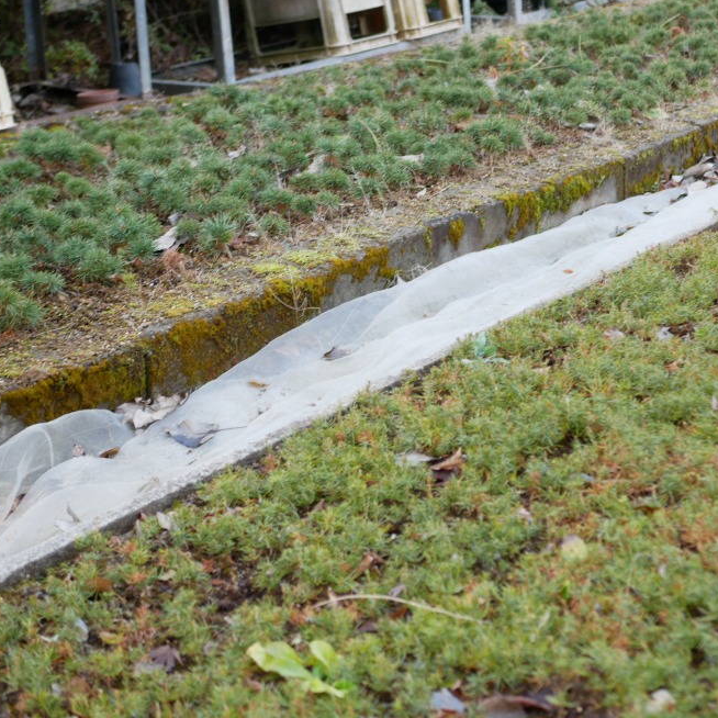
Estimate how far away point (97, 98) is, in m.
7.914
